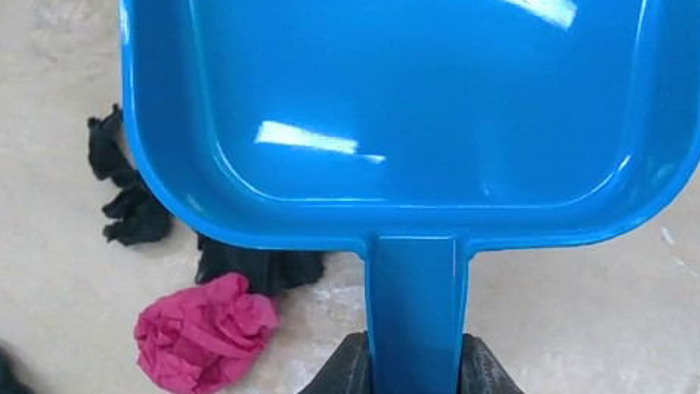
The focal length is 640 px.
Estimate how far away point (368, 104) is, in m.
0.139
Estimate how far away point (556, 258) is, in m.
0.311
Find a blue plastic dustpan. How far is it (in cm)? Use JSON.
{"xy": [418, 75], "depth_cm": 13.7}
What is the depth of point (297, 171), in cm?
14.2
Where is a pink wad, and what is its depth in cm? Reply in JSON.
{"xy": [206, 329], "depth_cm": 29.2}
